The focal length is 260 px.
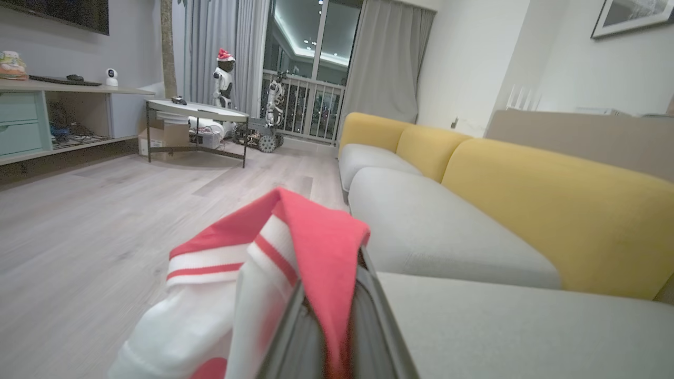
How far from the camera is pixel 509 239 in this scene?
93.5 cm

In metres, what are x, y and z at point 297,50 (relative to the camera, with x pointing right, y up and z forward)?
(-0.578, 2.035, 3.837)

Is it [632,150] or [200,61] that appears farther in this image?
[200,61]

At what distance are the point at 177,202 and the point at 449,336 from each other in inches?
61.45

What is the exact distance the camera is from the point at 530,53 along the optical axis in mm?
1846

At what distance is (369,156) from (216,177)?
48.04 inches

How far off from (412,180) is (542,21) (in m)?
1.530

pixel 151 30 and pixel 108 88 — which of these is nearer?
pixel 108 88

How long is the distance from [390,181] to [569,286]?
2.681 feet

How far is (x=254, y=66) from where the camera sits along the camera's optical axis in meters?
3.555

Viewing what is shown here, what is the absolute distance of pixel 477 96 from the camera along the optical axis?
2.166 meters

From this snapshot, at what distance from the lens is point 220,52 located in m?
3.188

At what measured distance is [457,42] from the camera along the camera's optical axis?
106.31 inches

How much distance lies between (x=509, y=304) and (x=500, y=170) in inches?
34.95

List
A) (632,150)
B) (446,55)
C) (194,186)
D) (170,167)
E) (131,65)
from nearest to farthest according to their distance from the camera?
(632,150) < (194,186) < (170,167) < (131,65) < (446,55)

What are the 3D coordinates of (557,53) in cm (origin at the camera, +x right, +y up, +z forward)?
(153.2, 94.8, 178.5)

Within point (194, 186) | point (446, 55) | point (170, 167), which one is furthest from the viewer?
point (446, 55)

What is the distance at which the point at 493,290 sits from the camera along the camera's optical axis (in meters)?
0.590

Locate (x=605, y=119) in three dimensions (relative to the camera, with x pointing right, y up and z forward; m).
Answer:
(1.136, 0.300, 1.083)

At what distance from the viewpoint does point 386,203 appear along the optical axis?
1.095 metres

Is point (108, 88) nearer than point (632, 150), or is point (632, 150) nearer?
point (632, 150)

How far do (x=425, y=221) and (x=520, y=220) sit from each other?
1.430 ft

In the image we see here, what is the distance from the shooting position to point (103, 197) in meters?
1.410
